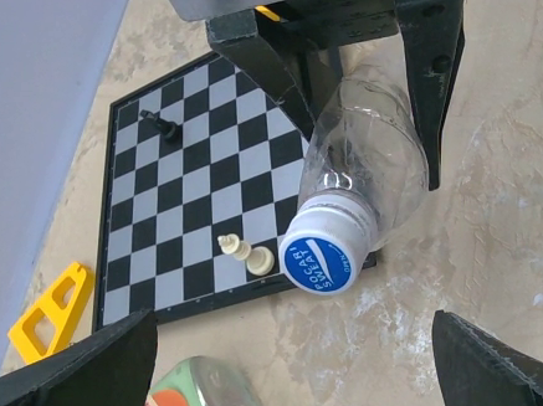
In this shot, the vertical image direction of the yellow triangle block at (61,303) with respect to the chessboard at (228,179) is down.
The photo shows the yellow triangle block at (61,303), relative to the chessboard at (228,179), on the left.
